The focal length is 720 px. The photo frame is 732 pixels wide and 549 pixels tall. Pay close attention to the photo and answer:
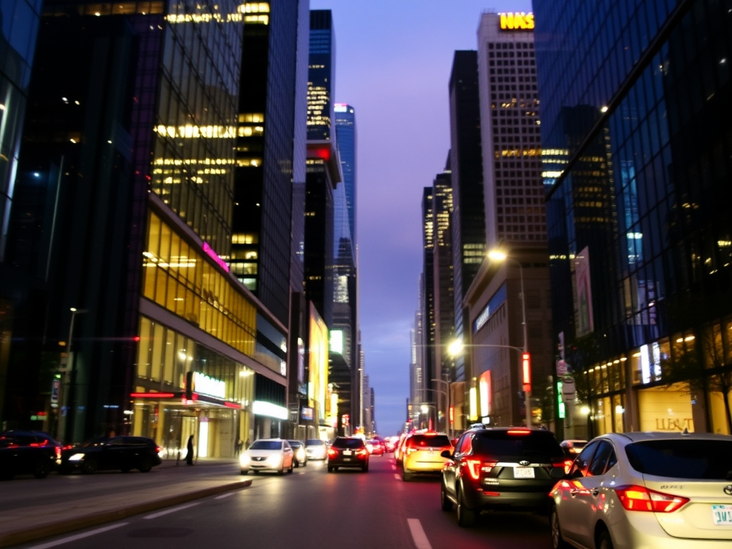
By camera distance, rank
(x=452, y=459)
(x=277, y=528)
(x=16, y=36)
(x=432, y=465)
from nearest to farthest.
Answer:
(x=277, y=528)
(x=452, y=459)
(x=432, y=465)
(x=16, y=36)

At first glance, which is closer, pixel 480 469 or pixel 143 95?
pixel 480 469

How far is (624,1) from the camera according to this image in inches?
1793

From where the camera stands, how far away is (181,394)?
47661 millimetres

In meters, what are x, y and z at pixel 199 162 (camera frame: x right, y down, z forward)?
(-13.95, -9.34, 59.13)

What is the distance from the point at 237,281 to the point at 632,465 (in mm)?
62877

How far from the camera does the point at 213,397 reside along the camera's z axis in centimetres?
5795

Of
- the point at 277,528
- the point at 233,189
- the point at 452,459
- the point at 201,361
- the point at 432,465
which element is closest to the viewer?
the point at 277,528

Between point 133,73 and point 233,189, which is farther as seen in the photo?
point 233,189

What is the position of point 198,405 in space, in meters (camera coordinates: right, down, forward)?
(-13.23, 10.35, 55.82)

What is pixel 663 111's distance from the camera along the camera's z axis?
3975 centimetres

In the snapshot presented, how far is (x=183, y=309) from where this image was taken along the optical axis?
52766 millimetres

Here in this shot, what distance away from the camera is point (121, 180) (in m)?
45.6

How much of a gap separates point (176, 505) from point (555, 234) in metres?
50.8

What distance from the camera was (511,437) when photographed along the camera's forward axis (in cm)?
1246

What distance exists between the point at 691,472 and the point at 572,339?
42.9 metres

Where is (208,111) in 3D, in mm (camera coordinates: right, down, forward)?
(-13909, -14333, 62453)

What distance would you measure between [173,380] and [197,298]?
7.52 metres

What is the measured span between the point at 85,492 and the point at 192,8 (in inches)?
1868

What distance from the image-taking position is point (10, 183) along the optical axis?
34.9m

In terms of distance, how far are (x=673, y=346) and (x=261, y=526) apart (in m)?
28.7

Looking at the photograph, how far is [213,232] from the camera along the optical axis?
207ft

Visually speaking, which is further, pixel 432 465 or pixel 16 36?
pixel 16 36
